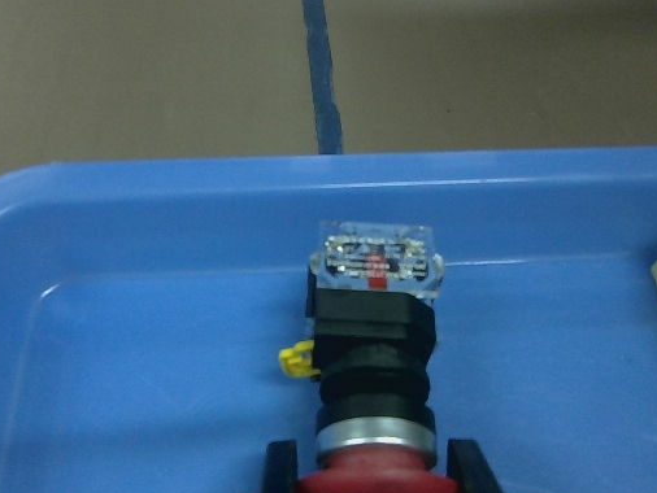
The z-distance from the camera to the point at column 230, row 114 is 9.6 inches.
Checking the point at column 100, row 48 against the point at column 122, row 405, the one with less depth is the point at column 122, row 405.
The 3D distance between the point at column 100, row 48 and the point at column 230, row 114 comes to 2.8 inches.
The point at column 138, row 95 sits 9.7 inches from the camera.
